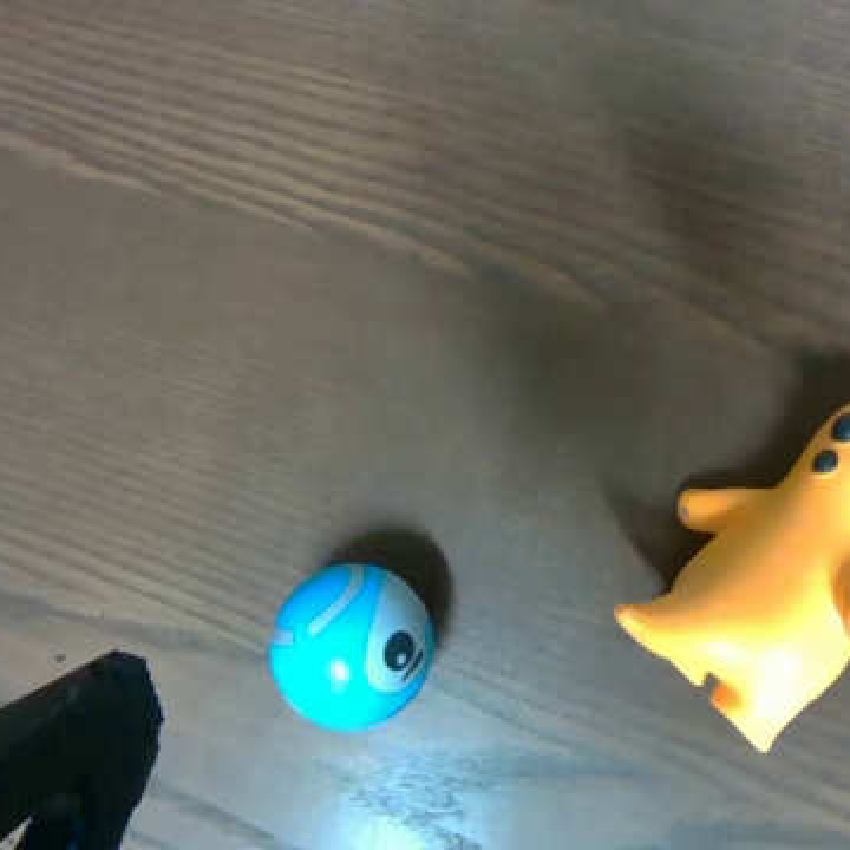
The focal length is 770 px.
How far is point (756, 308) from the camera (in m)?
0.337
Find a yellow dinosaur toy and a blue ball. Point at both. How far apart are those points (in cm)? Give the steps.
Yellow dinosaur toy: pixel (820, 563), depth ≈ 25.7 cm
Blue ball: pixel (355, 643), depth ≈ 26.1 cm
Offset in the image plane ≈ 15.9 cm
Depth offset = 26.1 − 25.7 = 0.4 cm
Straight-line distance = √(offset in the image plane² + depth offset²) = √(15.9² + 0.4²) = 15.9 cm
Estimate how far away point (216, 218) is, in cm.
35.5
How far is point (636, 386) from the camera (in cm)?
33.3
